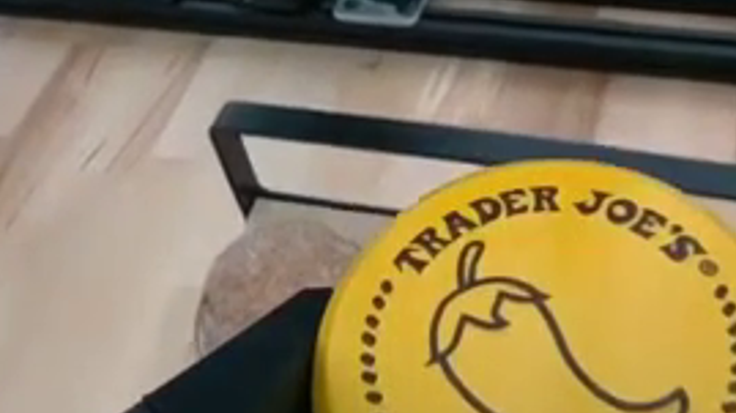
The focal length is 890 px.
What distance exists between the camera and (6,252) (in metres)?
0.465

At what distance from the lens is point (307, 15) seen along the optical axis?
1.693 feet

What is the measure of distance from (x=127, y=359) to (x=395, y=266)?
344mm

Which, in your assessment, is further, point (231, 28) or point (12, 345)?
point (231, 28)

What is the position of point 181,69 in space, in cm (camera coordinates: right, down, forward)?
(-10.7, -8.0, 53.1)

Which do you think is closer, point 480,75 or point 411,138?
point 411,138

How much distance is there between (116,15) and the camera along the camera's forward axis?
561 millimetres

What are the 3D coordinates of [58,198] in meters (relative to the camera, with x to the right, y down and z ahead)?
(-0.159, -0.005, 0.482)

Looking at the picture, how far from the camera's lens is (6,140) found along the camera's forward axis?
1.695 feet

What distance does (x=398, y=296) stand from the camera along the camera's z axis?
0.091 meters

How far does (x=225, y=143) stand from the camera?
244 millimetres

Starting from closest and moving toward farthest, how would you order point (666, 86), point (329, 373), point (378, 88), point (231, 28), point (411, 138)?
1. point (329, 373)
2. point (411, 138)
3. point (666, 86)
4. point (378, 88)
5. point (231, 28)

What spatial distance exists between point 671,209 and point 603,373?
2.1cm

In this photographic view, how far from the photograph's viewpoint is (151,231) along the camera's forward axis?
458 millimetres

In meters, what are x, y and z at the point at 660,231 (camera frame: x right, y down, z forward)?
(0.030, 0.003, 0.089)

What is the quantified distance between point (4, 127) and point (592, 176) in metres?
0.487

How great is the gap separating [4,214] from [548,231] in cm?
44.0

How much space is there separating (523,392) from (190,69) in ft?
1.554

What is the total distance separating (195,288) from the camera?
432mm

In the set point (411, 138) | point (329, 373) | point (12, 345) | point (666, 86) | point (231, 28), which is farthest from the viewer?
point (231, 28)

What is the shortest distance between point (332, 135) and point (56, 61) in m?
0.372

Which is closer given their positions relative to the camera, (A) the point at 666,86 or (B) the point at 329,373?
(B) the point at 329,373

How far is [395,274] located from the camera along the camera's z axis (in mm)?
92
